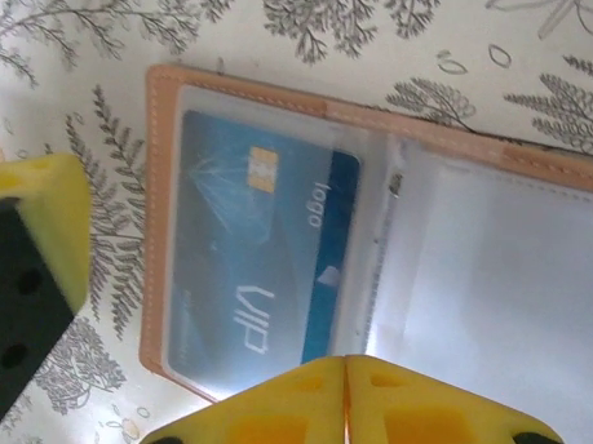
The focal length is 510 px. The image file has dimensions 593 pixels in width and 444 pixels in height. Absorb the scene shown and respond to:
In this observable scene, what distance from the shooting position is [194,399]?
0.605ft

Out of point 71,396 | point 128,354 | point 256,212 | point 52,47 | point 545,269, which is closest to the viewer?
point 545,269

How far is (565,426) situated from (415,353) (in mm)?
38

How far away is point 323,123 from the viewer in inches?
5.00

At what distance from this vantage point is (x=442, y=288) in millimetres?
122

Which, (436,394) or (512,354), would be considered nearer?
(436,394)

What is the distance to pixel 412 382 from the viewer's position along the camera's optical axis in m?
0.078

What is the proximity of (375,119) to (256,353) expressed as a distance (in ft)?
0.267

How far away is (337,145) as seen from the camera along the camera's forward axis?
0.126 metres

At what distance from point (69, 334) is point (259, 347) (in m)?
0.101

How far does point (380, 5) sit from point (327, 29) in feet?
0.049

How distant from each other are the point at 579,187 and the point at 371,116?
0.049m

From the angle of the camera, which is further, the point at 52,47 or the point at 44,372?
the point at 44,372

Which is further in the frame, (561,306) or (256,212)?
(256,212)

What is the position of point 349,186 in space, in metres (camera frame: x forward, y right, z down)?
(0.127, 0.014, -0.009)

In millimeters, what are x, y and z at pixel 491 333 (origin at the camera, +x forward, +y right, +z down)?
(119, 47, 27)

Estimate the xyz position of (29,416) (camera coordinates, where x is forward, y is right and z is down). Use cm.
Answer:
(25.2, -12.4, 9.0)

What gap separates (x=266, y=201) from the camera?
0.465 ft

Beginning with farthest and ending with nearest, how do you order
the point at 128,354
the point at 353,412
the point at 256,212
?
1. the point at 128,354
2. the point at 256,212
3. the point at 353,412

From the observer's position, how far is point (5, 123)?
0.201m

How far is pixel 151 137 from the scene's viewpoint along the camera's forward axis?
162mm

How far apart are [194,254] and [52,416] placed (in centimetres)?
13.2

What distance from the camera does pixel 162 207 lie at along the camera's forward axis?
6.59 inches
